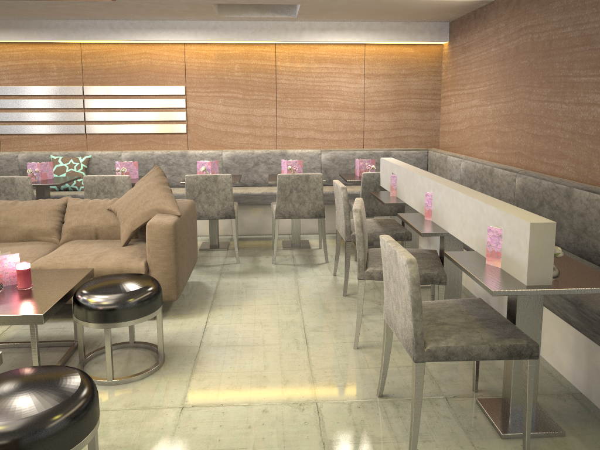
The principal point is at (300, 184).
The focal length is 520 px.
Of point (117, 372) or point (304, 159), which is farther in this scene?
point (304, 159)

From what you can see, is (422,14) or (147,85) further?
(147,85)

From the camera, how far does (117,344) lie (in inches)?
111

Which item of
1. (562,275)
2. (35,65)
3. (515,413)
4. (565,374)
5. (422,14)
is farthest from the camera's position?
(35,65)

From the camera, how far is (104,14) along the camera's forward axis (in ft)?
16.2

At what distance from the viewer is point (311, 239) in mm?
5137

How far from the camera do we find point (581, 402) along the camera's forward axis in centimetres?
228

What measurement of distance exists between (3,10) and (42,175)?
5.05 feet

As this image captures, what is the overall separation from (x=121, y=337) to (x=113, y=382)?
21.0 inches

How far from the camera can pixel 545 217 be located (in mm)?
3238

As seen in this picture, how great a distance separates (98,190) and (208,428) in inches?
103

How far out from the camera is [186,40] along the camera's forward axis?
17.4 feet

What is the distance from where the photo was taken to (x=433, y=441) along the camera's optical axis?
2.02m

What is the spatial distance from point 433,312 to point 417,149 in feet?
12.2

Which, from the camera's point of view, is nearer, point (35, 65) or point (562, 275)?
point (562, 275)

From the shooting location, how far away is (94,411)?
63.3 inches

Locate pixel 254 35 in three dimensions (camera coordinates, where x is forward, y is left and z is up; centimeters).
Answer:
(533, 47, 153)

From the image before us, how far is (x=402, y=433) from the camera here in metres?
2.07

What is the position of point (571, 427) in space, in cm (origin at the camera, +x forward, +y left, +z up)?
(210, -110, -99)

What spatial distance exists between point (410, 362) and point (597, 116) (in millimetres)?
1780

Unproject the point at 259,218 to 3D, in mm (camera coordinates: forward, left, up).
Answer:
(5331, 419, -350)

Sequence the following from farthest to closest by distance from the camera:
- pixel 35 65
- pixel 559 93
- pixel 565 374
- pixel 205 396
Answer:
1. pixel 35 65
2. pixel 559 93
3. pixel 565 374
4. pixel 205 396

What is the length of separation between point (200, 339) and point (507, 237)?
69.9 inches
